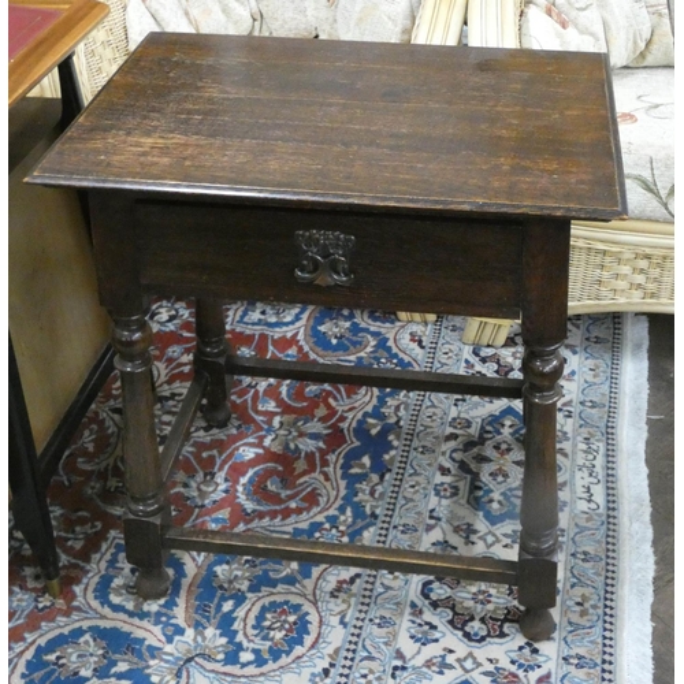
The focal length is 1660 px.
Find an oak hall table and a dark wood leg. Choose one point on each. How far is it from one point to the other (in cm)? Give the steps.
Oak hall table: pixel (342, 235), depth ≈ 209.5 cm
Dark wood leg: pixel (543, 417), depth ≈ 220.9 cm
Difference in the image plane ≈ 35.6 cm
Depth difference = 220.9 - 209.5 = 11.4 cm
Straight-line distance = √(difference in the image plane² + depth difference²) = √(35.6² + 11.4²) = 37.4 cm
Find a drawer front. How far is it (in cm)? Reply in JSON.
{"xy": [318, 259], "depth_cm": 210.9}
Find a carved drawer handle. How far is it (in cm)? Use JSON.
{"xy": [324, 257], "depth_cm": 211.1}
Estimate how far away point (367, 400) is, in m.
2.867
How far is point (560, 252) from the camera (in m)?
2.066
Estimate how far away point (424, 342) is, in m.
3.026
